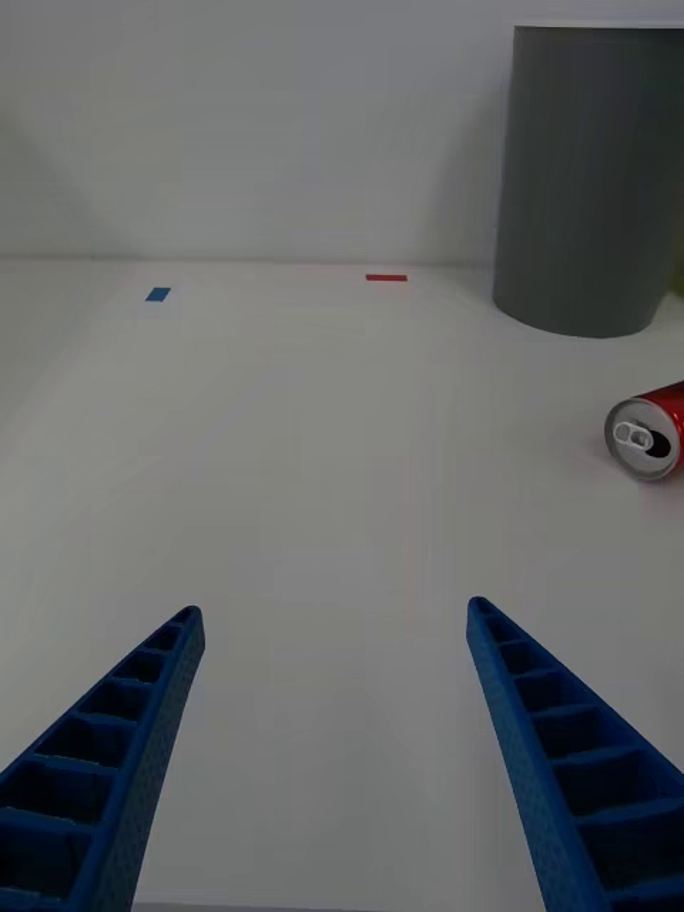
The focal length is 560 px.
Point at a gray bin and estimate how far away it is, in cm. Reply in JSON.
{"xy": [587, 178], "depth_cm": 43.2}
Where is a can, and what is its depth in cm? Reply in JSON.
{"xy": [647, 432], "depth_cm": 34.1}
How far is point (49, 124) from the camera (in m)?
0.576
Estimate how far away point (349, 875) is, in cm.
18.9
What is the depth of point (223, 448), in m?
0.374
